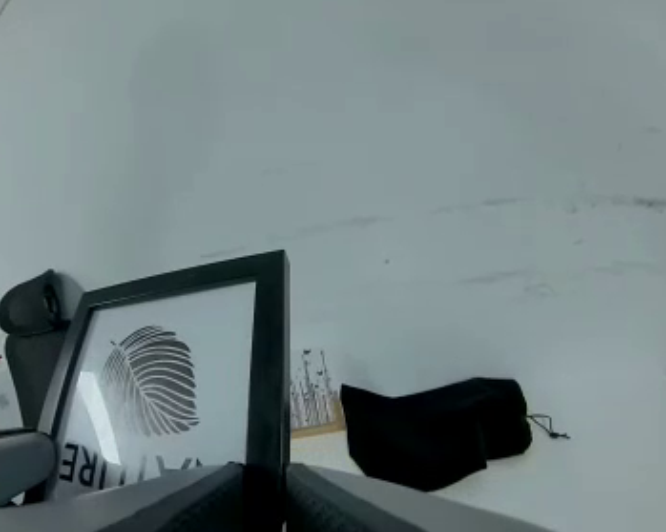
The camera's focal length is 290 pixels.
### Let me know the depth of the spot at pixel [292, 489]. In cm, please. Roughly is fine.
roughly 8 centimetres

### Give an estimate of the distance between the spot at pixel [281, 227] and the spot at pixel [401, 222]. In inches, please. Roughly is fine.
roughly 7 inches

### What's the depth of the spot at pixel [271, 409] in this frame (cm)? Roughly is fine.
roughly 11 centimetres

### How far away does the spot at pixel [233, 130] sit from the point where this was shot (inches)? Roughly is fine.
roughly 18 inches

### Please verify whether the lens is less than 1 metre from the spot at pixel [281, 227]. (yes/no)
yes

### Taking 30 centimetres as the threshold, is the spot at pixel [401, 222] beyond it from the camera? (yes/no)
yes

